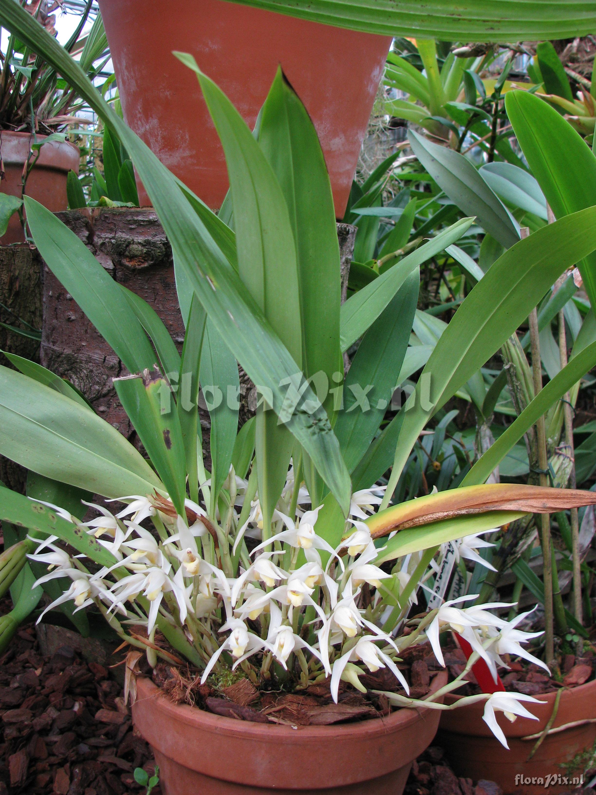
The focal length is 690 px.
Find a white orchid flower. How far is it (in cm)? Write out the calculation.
Pixel: (301, 535)
Edge pixels: (255, 547), (332, 547)
Size in pixels = 332 − 255 = 77 px
Real size ≈ 4.8 cm
Depth = focal length × real size / size in pixels = 690 × 4.8 / 77 = 43.0 cm
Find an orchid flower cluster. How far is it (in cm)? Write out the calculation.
Pixel: (276, 591)
Edge pixels: (37, 540), (542, 663)
Size in pixels = √((542 − 37)² + (663 − 540)²) = 520 px
Real size ≈ 34.7 cm
Depth = focal length × real size / size in pixels = 690 × 34.7 / 520 = 46.0 cm
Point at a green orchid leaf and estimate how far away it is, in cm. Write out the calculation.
Pixel: (307, 237)
Edge pixels: (279, 68), (320, 491)
Size in pixels = √((320 − 279)² + (491 − 68)²) = 425 px
Real size ≈ 24.7 cm
Depth = focal length × real size / size in pixels = 690 × 24.7 / 425 = 40.1 cm
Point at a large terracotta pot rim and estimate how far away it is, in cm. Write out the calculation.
Pixel: (288, 731)
Edge pixels: (135, 702), (412, 723)
Size in pixels = √((412 − 135)² + (723 − 702)²) = 278 px
Real size ≈ 17.4 cm
Depth = focal length × real size / size in pixels = 690 × 17.4 / 278 = 43.2 cm
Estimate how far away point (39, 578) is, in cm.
52.1
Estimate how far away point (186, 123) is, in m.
0.608
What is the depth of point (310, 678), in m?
0.479
